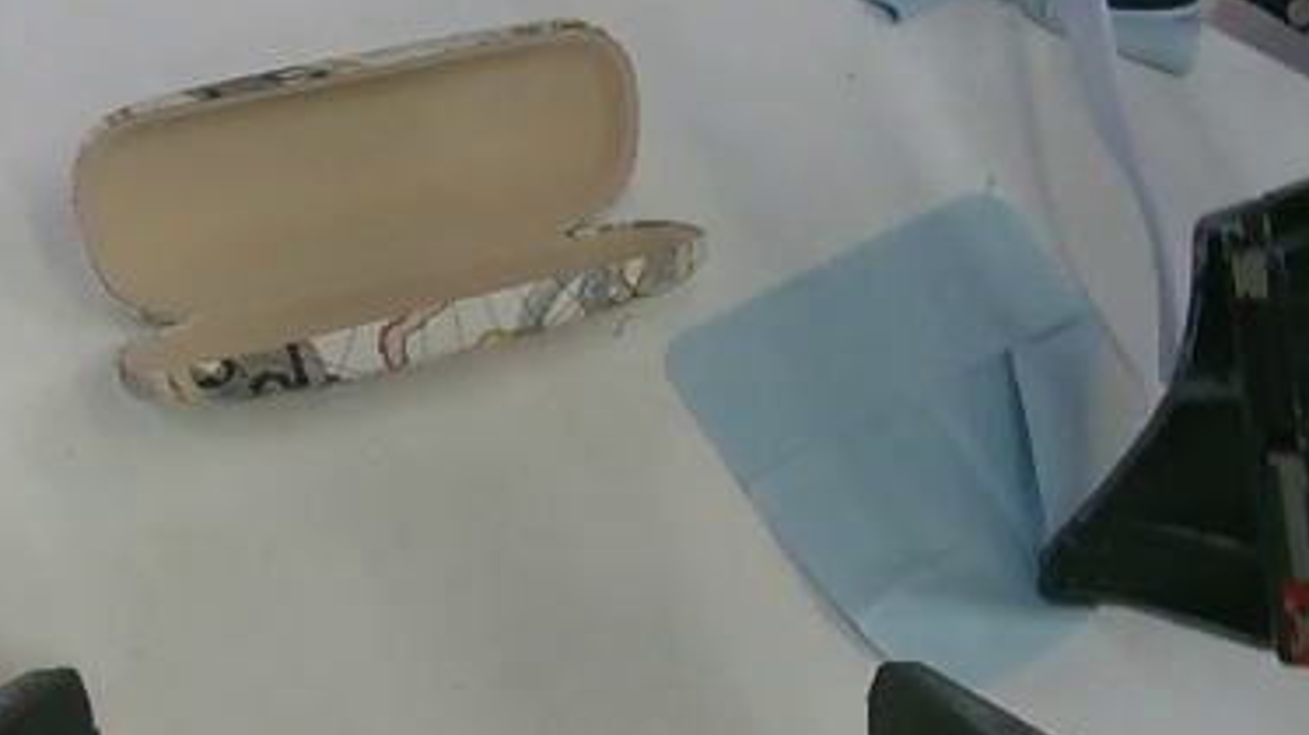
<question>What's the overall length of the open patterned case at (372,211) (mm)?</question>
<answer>156 mm</answer>
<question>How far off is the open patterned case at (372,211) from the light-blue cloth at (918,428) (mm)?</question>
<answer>172 mm</answer>
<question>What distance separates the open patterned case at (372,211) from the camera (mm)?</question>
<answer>382 mm</answer>
